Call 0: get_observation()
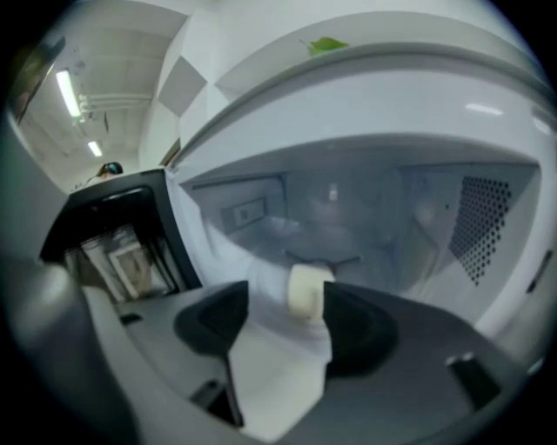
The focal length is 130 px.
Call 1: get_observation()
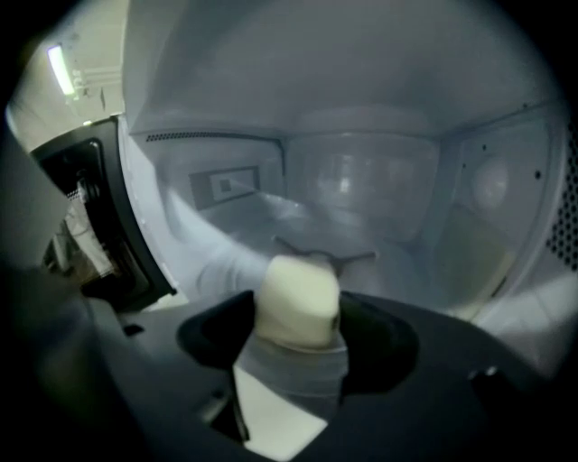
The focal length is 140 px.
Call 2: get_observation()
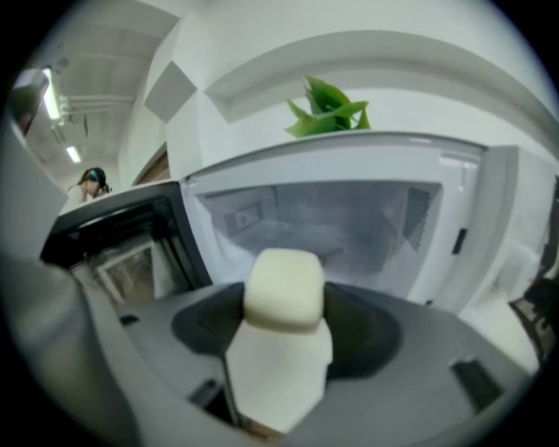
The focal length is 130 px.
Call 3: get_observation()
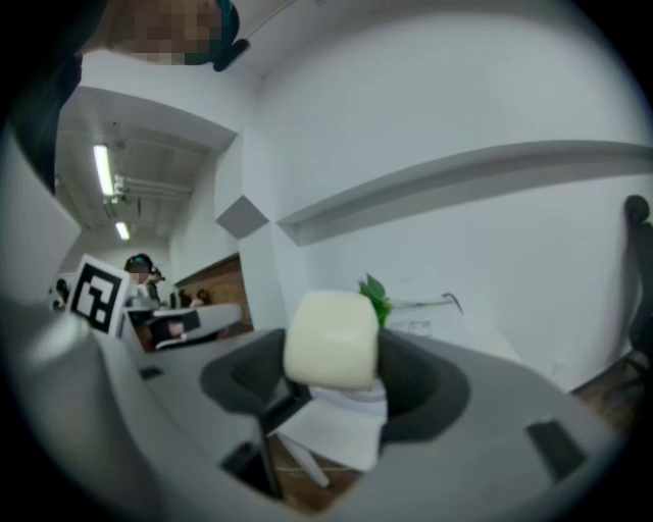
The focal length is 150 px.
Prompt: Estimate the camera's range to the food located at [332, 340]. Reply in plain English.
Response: 83 millimetres, roughly.

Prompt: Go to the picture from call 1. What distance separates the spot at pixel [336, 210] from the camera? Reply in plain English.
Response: Approximately 269 millimetres.

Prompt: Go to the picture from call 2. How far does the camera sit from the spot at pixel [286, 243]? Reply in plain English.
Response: 354 millimetres or so.

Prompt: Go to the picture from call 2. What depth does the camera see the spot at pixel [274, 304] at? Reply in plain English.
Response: Around 79 millimetres.

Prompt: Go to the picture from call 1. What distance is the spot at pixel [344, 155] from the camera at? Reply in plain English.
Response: 217 millimetres, roughly.

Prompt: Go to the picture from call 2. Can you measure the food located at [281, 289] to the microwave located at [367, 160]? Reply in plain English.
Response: Roughly 106 millimetres in a straight line.

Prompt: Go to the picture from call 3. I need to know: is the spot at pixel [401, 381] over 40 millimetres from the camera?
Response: Yes

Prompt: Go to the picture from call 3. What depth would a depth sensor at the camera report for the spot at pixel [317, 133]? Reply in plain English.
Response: Somewhere near 658 millimetres.

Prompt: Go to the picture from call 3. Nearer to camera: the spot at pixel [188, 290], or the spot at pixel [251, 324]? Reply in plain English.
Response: It looks like the spot at pixel [251, 324] is nearer.

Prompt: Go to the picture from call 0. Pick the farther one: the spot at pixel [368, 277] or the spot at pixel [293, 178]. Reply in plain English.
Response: I'd go with the spot at pixel [293, 178].

